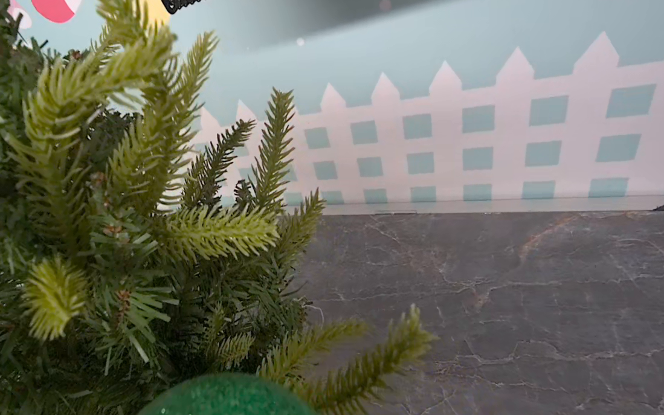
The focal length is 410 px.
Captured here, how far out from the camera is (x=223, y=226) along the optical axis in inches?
5.32

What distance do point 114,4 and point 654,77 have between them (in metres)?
0.486

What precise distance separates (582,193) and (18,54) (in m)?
0.569

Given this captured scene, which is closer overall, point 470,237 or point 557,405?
point 557,405

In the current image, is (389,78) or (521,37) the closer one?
(521,37)

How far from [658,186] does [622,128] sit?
83mm

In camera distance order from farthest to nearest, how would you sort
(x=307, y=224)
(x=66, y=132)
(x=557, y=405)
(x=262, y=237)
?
(x=557, y=405) > (x=307, y=224) > (x=262, y=237) > (x=66, y=132)

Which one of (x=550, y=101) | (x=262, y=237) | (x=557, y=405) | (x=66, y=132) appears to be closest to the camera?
(x=66, y=132)

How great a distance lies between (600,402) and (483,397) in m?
0.079

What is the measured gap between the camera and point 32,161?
105 millimetres

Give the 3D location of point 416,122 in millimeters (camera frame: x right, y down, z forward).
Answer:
(89, -89, 517)

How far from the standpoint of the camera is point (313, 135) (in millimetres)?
553

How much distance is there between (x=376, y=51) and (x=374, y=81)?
0.102 ft

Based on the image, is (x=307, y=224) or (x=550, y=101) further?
(x=550, y=101)

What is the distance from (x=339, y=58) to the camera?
0.481m

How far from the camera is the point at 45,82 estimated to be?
9.4cm

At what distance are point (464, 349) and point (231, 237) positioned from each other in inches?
13.52

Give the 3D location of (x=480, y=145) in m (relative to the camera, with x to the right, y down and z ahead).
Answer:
(0.157, -0.063, 0.523)

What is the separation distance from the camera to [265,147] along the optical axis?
0.242m

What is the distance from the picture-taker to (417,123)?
0.517 m

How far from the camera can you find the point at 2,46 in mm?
92

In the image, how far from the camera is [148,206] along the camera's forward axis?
14.2 centimetres

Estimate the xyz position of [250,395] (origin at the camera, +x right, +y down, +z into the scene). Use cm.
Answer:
(-1.7, 3.6, 8.0)
